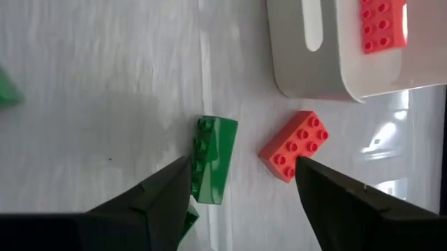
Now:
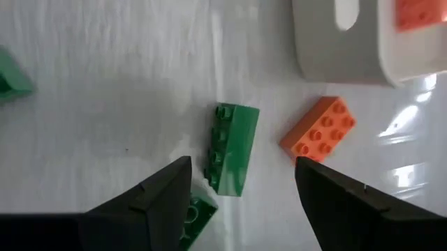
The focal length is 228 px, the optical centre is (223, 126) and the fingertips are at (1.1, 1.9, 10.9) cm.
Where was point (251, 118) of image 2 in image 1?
[230, 129]
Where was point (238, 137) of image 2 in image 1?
[218, 147]
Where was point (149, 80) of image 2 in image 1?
[135, 94]
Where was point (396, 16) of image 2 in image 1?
[361, 40]
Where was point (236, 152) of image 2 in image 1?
[215, 161]
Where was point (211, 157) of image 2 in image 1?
[193, 166]
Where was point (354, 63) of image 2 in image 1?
[323, 80]
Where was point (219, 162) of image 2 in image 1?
[200, 171]
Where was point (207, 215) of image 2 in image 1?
[188, 224]
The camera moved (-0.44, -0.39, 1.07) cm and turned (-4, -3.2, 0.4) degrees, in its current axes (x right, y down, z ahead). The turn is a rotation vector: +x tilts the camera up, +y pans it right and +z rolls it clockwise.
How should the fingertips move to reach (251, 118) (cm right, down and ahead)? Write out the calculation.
In image 1: (230, 129)
Lens distortion: small
Without the rotation = (230, 129) rotated by (4, 3.2, -0.4) degrees = (243, 113)
Parallax in x = 243 − 251 = -8 px, too small to triangulate
Depth ≈ 16.0 cm
Right of the camera = (x − centre x) × depth / focal length = (251 − 223) × 16.0 / 228 = 2.0 cm
Down from the camera = (y − centre y) × depth / focal length = (118 − 126) × 16.0 / 228 = -0.6 cm
From the fingertips = (right, down, depth) − fingertips = (2.0, -0.6, 16.0) − (1.1, 1.9, 10.9) = (0.9, -2.5, 5.1) cm
Would the fingertips close on that exact spot? no
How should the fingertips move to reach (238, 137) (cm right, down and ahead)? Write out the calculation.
In image 1: (218, 147)
Lens distortion: small
Without the rotation = (218, 147) rotated by (4, 3.2, -0.4) degrees = (231, 131)
Parallax in x = 231 − 238 = -7 px, too small to triangulate
Depth ≈ 16.0 cm
Right of the camera = (x − centre x) × depth / focal length = (238 − 223) × 16.0 / 228 = 1.1 cm
Down from the camera = (y − centre y) × depth / focal length = (137 − 126) × 16.0 / 228 = 0.8 cm
From the fingertips = (right, down, depth) − fingertips = (1.1, 0.8, 16.0) − (1.1, 1.9, 10.9) = (0.0, -1.1, 5.1) cm
Would the fingertips close on that exact spot? no
